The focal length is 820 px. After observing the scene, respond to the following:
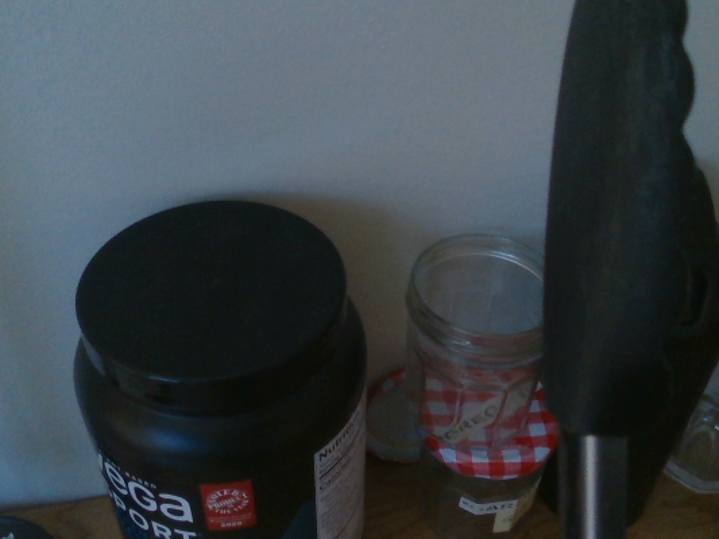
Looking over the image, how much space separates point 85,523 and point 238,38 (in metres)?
0.321

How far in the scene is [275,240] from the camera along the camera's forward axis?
1.180ft

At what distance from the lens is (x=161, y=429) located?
31.6 cm

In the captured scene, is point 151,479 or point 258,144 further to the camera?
point 258,144

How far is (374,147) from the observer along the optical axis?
39.3 cm

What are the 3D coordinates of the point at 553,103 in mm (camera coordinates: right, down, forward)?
(95, -82, 400)

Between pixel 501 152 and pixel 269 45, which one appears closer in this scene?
pixel 269 45

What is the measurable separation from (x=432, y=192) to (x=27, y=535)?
12.19 inches

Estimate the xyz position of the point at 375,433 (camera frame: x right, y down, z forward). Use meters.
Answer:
(0.010, 0.105, 0.531)

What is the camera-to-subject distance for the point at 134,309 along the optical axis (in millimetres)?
326

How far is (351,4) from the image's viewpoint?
13.51 inches

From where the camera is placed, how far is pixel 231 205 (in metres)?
0.377

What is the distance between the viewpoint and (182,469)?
1.051 ft

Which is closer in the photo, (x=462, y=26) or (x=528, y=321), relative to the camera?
(x=462, y=26)

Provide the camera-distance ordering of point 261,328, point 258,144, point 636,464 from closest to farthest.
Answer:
point 261,328
point 258,144
point 636,464

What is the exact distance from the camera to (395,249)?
0.440 m

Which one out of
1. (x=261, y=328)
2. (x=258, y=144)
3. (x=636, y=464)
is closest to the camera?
(x=261, y=328)

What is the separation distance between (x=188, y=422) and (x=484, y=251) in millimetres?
188

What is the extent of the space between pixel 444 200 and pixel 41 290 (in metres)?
0.206

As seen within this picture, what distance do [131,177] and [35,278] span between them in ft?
0.245

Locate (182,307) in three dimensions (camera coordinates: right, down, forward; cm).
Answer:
(-7.0, 1.5, 32.7)

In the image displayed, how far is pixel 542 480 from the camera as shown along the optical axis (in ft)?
1.705

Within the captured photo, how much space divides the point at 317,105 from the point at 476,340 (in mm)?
132
